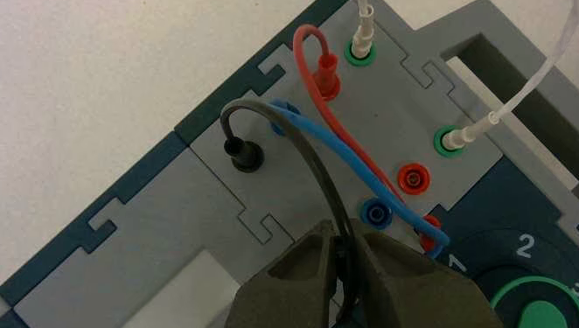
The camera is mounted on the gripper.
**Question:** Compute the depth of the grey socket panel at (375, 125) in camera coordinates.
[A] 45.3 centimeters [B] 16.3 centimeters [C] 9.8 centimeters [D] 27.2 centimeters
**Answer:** B

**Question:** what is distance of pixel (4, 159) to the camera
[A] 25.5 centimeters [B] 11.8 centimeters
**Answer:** A

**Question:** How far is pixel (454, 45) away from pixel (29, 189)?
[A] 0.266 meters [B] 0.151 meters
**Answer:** A

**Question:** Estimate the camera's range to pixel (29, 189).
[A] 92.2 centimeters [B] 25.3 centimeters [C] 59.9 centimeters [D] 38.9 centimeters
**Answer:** B

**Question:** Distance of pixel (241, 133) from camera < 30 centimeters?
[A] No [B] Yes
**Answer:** B

